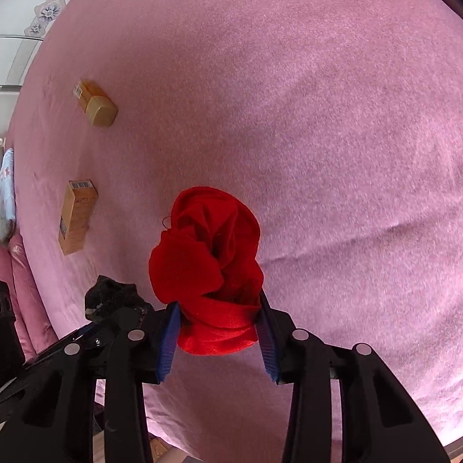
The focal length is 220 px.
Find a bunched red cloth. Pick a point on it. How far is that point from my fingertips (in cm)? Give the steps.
Where the fingertips would meet: pixel (218, 299), depth ≈ 12.9 cm
Bunched red cloth: pixel (207, 256), depth ≈ 9.7 cm
Forward = object depth - fingertip depth = 9.7 - 12.9 = -3.2 cm
Right of the fingertips ≈ -0.5 cm
Down from the fingertips ≈ -2.9 cm
Distance = √(forward² + right² + down²) = √((-3.2)² + (-0.5)² + (-2.9)²) = 4.3 cm
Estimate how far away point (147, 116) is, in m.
0.186
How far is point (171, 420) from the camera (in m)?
0.289
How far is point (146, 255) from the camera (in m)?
0.221
